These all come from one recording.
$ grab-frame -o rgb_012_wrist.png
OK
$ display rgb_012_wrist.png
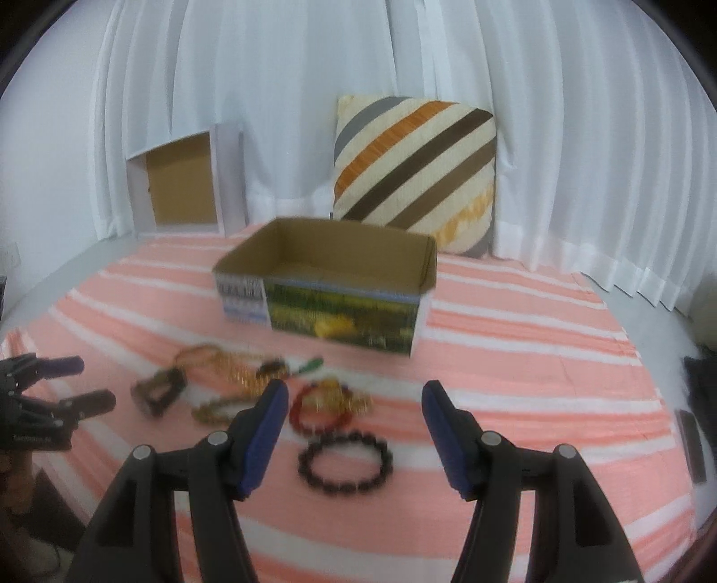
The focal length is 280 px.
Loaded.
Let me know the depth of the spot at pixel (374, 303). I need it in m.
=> Its depth is about 0.292 m.
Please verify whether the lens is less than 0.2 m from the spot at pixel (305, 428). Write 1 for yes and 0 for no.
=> 0
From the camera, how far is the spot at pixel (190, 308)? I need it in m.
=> I'd say 0.395 m.
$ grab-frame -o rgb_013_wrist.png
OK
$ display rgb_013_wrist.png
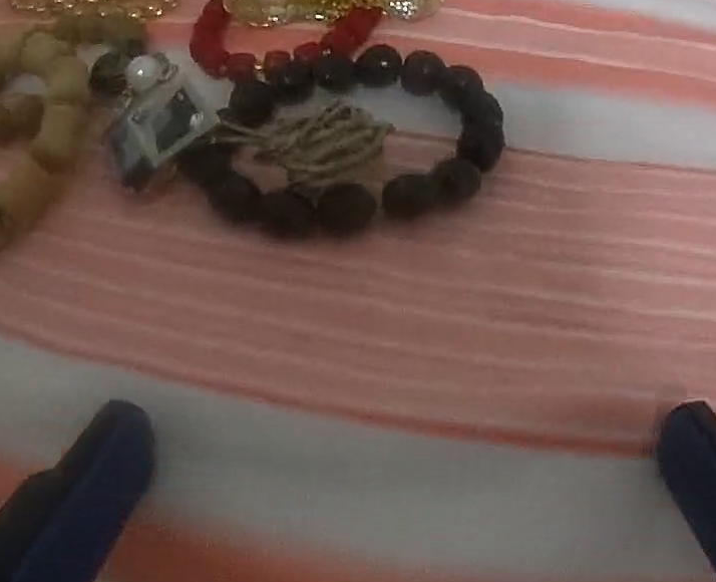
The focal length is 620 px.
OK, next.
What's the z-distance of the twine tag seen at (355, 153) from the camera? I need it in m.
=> 0.149 m from the camera.
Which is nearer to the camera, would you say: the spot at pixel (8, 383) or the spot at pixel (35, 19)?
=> the spot at pixel (8, 383)
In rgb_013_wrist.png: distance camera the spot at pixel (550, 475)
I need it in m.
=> 0.107 m or so.
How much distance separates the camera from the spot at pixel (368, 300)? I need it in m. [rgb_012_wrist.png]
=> Approximately 0.294 m.
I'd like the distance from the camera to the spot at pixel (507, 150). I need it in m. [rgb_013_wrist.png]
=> Its depth is about 0.152 m.
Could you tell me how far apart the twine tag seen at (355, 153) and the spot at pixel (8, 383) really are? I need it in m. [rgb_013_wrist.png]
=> Around 0.100 m, point to point.
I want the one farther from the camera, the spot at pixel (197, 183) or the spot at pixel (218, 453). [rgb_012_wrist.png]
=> the spot at pixel (197, 183)
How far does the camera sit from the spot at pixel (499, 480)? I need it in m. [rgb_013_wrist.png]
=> Approximately 0.108 m.
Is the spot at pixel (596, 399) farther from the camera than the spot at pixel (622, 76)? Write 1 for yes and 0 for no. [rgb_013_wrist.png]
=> 0
